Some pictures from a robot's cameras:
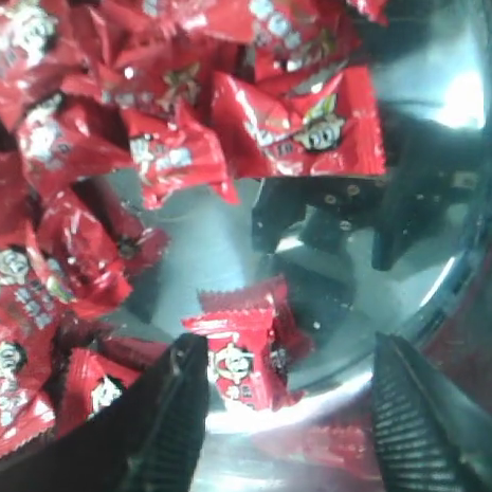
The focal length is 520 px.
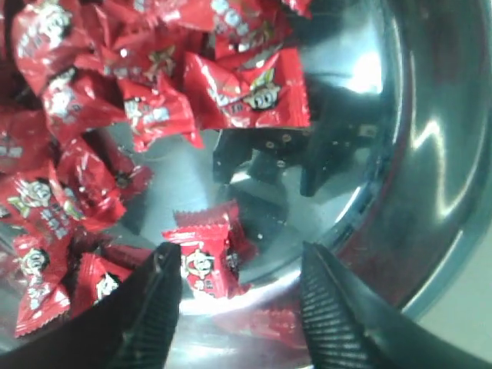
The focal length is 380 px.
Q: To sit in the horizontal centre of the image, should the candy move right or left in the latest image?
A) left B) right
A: B
